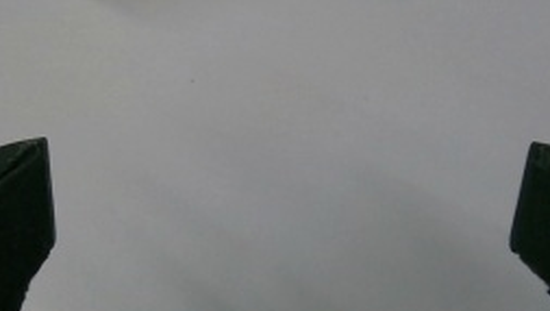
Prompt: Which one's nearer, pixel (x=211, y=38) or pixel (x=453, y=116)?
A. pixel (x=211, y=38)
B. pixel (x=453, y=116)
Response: B

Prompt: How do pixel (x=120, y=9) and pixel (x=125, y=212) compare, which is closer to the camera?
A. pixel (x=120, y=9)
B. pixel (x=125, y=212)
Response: B

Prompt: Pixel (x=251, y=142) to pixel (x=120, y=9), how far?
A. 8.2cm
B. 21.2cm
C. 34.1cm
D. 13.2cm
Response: D

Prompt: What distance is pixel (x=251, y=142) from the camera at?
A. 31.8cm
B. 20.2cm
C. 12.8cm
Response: B

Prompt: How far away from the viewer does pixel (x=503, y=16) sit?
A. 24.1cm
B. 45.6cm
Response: A

